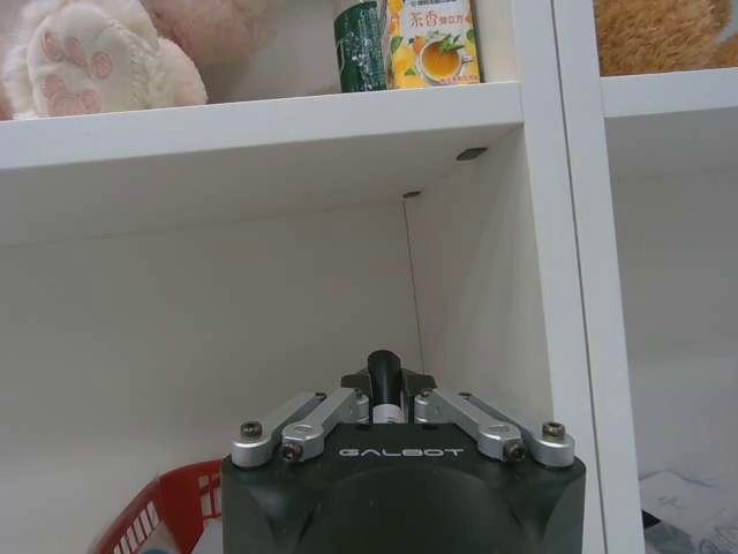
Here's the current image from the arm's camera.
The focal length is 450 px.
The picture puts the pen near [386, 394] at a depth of 19.5 centimeters.
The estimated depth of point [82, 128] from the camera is 16.6 centimeters.
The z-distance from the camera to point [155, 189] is 23.1 centimeters.
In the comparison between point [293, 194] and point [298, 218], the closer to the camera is point [293, 194].
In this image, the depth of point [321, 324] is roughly 42.0 centimeters.
